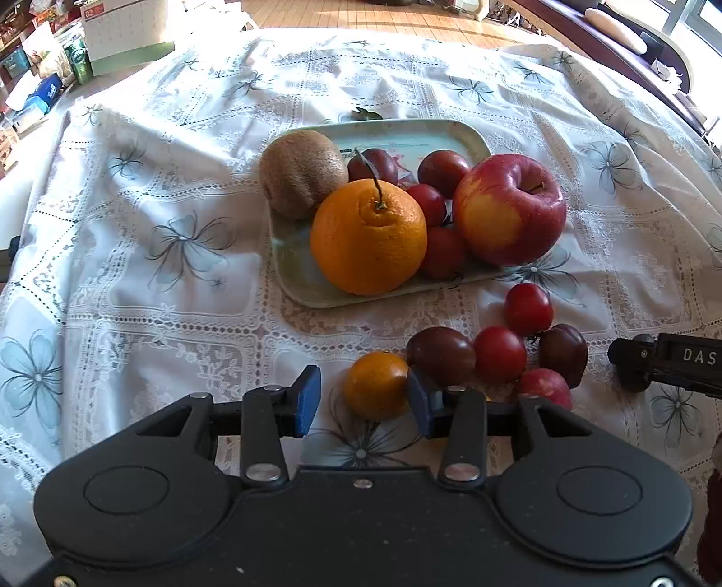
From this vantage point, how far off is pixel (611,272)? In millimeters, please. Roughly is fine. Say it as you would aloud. two hundred twenty-five millimetres
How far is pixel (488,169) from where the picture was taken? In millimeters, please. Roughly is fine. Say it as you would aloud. one hundred ninety millimetres
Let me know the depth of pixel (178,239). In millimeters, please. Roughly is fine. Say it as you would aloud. two hundred seven millimetres
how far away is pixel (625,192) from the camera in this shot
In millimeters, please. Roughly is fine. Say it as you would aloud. two hundred sixty-three millimetres
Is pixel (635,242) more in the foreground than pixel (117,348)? nope
